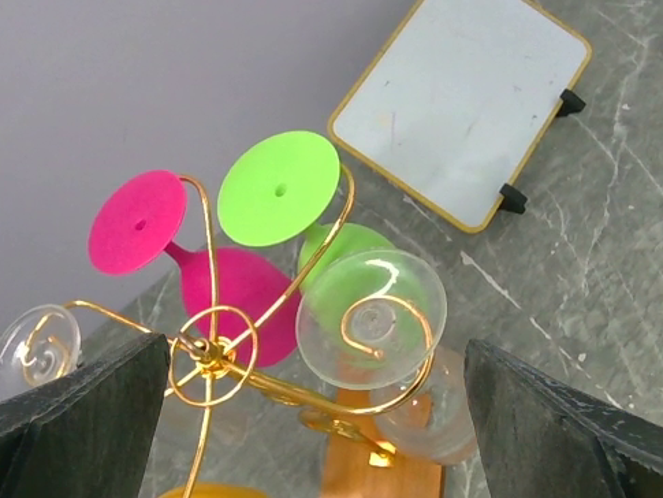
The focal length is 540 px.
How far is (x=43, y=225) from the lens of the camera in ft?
2.10

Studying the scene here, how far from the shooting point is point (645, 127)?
0.62 meters

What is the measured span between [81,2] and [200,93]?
158 millimetres

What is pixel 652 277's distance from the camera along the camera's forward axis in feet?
1.75

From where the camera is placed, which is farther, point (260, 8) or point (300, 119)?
point (300, 119)

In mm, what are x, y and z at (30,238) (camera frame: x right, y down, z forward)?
(-367, -13, 643)

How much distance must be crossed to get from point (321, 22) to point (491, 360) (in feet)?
2.02

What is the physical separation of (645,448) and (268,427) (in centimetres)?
56.5

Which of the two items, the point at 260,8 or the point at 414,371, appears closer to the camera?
the point at 414,371

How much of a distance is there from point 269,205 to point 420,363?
0.411 ft

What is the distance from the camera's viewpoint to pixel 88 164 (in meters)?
0.62

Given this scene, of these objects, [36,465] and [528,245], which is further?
[528,245]

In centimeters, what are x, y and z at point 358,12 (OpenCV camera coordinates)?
(3.4, -29.2, 68.0)

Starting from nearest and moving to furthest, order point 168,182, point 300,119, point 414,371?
point 414,371, point 168,182, point 300,119

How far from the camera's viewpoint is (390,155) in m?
0.60

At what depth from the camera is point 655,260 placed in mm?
539

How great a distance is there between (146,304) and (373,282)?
1.986 feet

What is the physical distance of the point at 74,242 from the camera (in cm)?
67.7

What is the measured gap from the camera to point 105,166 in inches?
25.03

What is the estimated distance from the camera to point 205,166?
70.8cm

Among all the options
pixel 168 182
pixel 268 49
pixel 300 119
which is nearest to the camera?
pixel 168 182

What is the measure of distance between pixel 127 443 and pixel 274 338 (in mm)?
296

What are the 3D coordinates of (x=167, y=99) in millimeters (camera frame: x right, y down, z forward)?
(-189, -172, 623)
